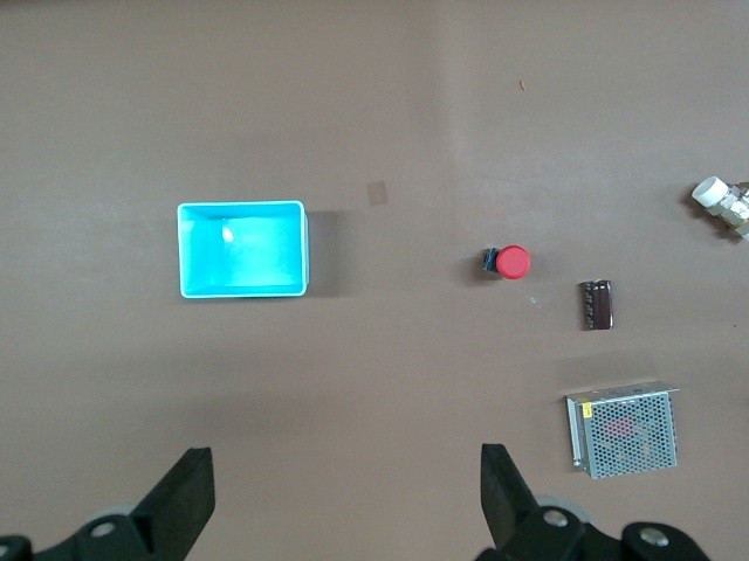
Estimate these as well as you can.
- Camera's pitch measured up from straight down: 2°
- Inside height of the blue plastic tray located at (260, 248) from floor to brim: 6.9 cm
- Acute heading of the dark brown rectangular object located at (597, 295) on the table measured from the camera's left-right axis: 85°
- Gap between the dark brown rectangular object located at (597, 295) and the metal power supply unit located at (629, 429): 7.8 cm
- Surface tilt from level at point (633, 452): 1°
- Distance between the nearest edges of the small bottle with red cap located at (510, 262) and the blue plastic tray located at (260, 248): 21.3 cm
